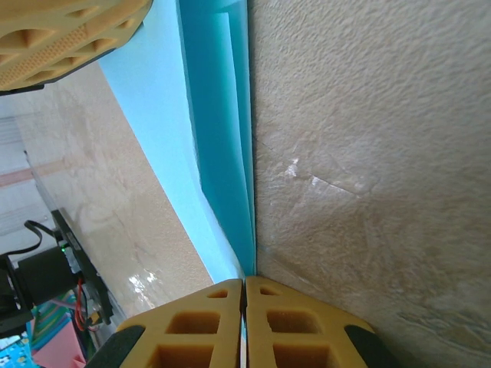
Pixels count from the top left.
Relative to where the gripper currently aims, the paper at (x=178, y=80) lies 19 mm to the left and 60 mm up.
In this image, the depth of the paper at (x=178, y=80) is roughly 82 mm.
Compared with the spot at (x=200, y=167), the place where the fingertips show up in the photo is lower.
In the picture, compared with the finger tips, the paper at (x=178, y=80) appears higher.
